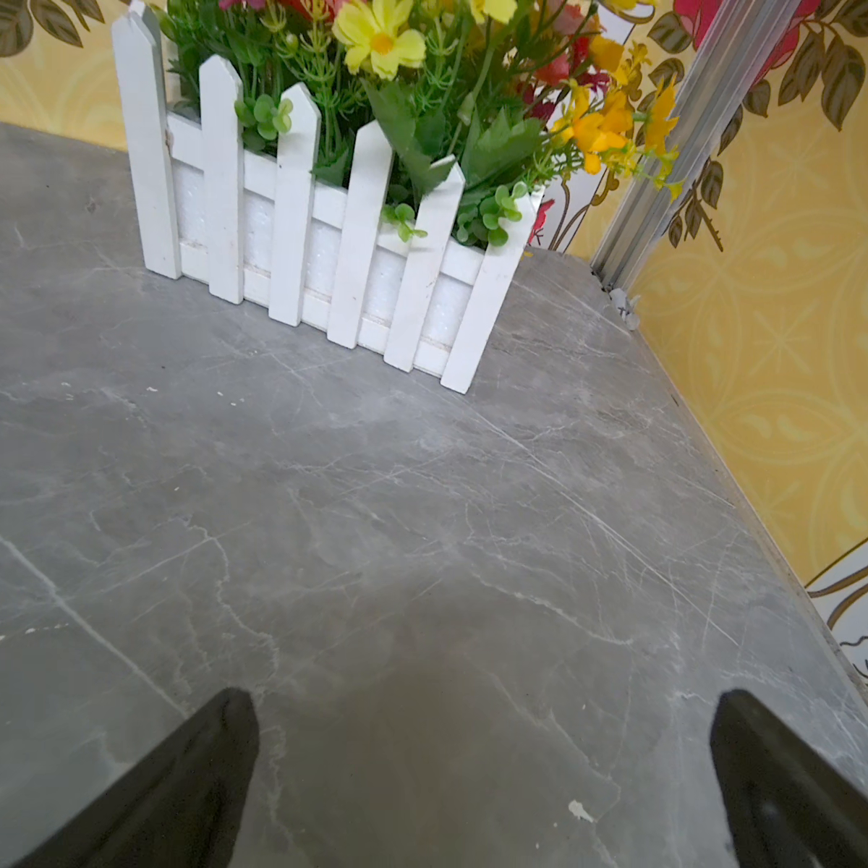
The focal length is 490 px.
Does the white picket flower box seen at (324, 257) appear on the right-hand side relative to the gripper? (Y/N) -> N
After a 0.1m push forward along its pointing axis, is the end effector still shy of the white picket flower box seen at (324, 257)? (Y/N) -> Y
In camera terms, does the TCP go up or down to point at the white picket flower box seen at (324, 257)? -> up
